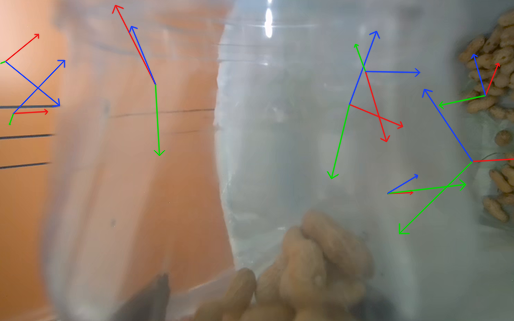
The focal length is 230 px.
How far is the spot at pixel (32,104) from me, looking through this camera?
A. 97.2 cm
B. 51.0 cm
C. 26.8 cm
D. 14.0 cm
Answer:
C
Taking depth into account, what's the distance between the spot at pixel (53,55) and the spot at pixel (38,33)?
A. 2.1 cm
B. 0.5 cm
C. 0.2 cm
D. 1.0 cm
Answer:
A
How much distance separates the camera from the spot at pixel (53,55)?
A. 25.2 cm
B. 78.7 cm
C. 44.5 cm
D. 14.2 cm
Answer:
A
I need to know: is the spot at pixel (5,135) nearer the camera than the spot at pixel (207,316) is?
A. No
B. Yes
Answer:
A
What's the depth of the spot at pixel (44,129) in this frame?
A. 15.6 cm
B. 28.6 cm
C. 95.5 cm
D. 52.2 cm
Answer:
B
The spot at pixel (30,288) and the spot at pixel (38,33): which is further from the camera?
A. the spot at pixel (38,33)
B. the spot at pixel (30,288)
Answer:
B
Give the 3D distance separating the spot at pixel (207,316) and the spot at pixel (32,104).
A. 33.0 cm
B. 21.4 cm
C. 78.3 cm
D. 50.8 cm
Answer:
A
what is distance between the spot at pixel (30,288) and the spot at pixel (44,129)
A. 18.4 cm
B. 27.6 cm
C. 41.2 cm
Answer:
B
